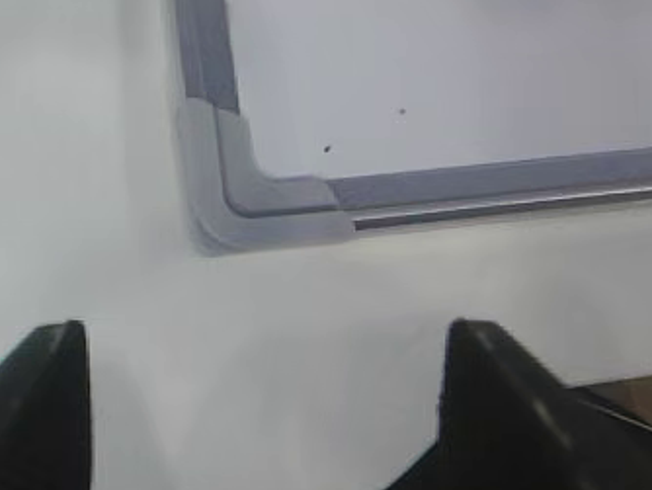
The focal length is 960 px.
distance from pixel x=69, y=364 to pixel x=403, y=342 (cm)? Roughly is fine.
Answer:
20 centimeters
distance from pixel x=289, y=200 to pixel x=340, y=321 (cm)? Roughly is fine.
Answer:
4 centimeters
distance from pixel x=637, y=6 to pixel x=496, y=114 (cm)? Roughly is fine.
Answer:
6 centimeters
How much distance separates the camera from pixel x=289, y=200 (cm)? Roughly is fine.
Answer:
28 centimeters
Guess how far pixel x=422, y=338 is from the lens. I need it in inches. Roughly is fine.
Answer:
12 inches
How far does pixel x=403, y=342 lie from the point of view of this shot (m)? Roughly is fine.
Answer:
0.30 meters
